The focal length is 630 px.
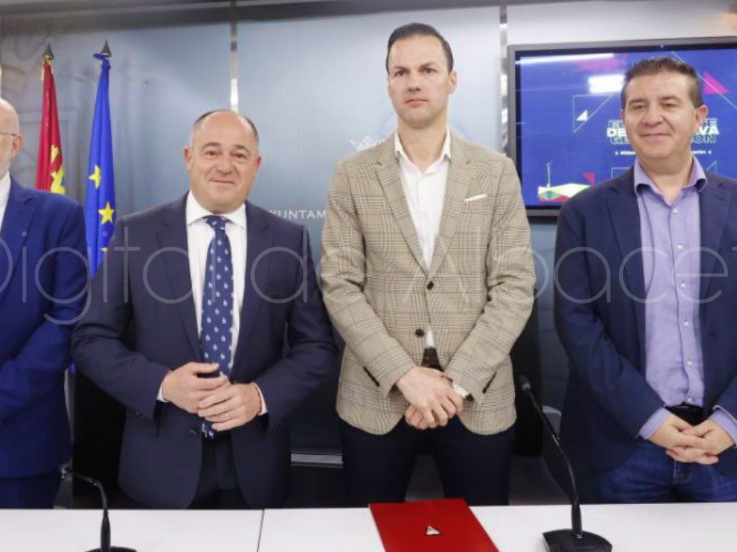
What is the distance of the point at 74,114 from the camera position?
165 inches

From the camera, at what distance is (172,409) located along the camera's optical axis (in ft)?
6.19

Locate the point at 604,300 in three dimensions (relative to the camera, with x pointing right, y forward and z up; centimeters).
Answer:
(74, 203, -8)

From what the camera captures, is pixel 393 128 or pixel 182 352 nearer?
pixel 182 352

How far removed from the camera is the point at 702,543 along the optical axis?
1356 millimetres

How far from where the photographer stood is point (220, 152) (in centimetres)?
202

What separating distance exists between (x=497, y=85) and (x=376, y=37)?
0.82 m

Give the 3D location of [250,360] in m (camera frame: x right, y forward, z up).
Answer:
(-0.37, 1.96, -0.26)

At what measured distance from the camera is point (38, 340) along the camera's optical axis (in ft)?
6.51

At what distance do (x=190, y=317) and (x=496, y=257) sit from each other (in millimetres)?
981

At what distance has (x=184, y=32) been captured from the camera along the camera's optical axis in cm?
412

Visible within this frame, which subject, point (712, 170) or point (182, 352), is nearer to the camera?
point (182, 352)

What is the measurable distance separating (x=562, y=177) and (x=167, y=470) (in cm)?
295

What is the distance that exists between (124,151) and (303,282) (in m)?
2.65

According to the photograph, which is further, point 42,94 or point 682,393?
point 42,94

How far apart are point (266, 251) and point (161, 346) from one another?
44cm

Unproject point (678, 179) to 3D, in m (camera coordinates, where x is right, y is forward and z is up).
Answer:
(0.98, 2.03, 0.30)

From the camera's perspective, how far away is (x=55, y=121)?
4.03 metres

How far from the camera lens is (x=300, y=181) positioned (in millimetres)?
4121

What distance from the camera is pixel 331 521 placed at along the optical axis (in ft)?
4.77

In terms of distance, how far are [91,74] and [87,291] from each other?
2.66 metres
